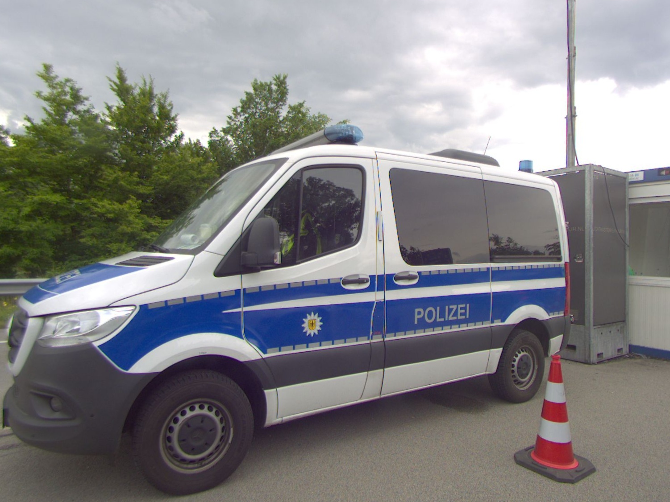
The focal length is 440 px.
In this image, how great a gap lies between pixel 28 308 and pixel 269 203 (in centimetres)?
267

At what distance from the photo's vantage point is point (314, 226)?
14.8 feet

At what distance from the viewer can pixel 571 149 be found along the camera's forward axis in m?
6.70

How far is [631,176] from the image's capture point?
673cm

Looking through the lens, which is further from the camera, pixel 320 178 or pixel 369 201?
pixel 320 178

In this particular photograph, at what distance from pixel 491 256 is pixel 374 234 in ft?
4.16

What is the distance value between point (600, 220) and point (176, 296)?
20.5 feet

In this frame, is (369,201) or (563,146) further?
(563,146)

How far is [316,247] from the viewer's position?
4464 mm

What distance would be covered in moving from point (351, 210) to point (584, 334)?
434 cm

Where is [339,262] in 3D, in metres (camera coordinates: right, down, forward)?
(0.03, 0.08, 3.24)

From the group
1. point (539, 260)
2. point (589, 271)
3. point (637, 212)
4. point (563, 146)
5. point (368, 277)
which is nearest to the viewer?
point (368, 277)

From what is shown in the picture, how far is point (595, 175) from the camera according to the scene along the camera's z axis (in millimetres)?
6197

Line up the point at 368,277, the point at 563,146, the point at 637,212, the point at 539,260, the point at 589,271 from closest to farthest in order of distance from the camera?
the point at 368,277
the point at 539,260
the point at 589,271
the point at 563,146
the point at 637,212

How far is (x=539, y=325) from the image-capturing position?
463cm

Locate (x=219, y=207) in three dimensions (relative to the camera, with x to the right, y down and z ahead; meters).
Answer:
(-1.20, -0.43, 4.59)

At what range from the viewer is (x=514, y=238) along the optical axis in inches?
172

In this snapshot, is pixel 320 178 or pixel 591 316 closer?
pixel 320 178

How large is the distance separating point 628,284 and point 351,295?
5.73m

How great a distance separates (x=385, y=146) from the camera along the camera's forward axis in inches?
143

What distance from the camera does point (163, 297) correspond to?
8.27 feet

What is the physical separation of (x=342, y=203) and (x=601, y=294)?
481 centimetres

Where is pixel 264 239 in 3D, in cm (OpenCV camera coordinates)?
(-77, -12, 480)
